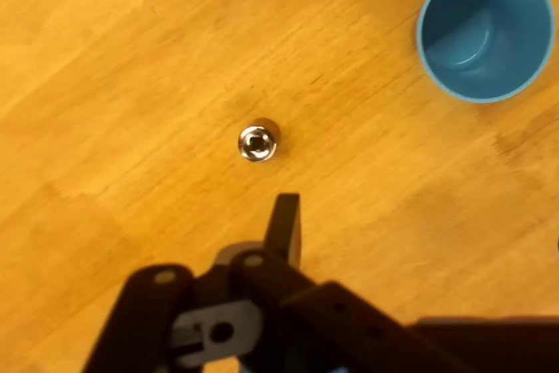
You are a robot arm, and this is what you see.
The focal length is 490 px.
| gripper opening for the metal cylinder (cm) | 2.9 |
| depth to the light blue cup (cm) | 34.7 |
